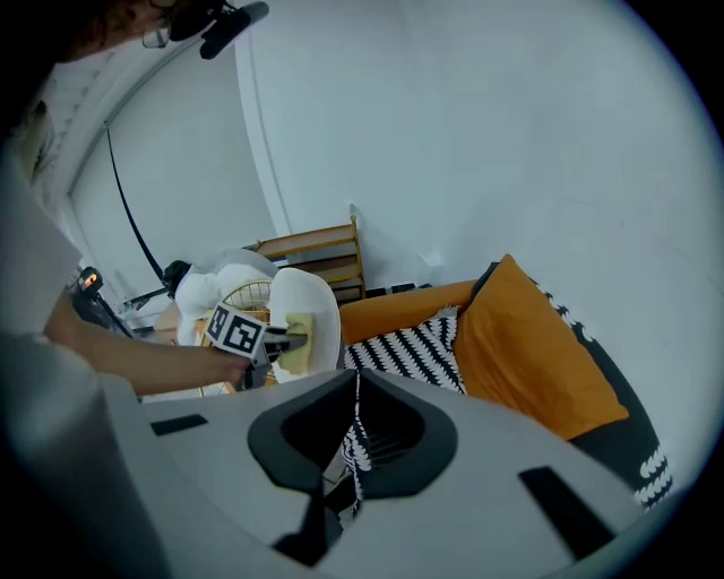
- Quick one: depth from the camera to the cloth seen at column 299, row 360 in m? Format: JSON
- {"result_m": 0.361}
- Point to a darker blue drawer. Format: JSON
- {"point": null}
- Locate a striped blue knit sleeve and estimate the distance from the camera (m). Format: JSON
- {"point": null, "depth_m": null}
